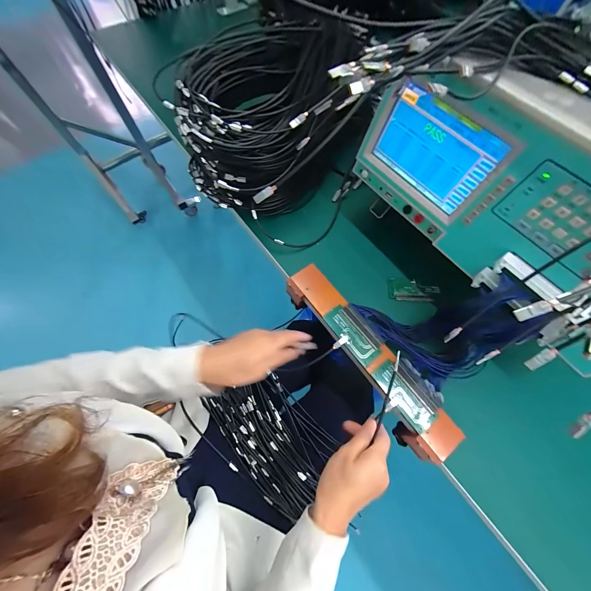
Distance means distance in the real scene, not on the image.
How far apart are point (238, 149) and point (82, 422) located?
14.77 inches

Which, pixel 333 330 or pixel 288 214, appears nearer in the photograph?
pixel 333 330

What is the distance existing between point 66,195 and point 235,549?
197.3 cm

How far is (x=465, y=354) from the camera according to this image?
361mm

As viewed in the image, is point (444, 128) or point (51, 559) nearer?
point (51, 559)

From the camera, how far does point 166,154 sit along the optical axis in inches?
52.97

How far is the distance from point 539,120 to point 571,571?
1.838 feet

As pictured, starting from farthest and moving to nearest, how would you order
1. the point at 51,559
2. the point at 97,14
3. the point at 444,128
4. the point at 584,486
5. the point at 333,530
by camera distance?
the point at 97,14, the point at 584,486, the point at 444,128, the point at 333,530, the point at 51,559

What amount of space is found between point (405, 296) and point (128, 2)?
2.255m

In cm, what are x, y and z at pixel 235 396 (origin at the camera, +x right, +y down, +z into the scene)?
(-11.0, 18.6, 45.4)

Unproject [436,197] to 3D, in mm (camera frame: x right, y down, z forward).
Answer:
(194, -134, 340)

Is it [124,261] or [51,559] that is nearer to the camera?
[51,559]

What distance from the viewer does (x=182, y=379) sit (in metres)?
0.305

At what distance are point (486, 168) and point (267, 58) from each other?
39.2 cm

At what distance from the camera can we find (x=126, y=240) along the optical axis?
1651 millimetres

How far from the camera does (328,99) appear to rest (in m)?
0.301

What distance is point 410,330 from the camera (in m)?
0.400

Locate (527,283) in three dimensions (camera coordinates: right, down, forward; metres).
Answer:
(0.270, -0.014, 0.289)

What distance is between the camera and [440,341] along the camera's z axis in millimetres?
379

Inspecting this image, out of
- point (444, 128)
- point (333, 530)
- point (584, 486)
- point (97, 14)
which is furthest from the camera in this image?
point (97, 14)

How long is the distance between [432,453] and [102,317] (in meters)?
2.085

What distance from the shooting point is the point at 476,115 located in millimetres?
269

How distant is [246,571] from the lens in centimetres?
31.7
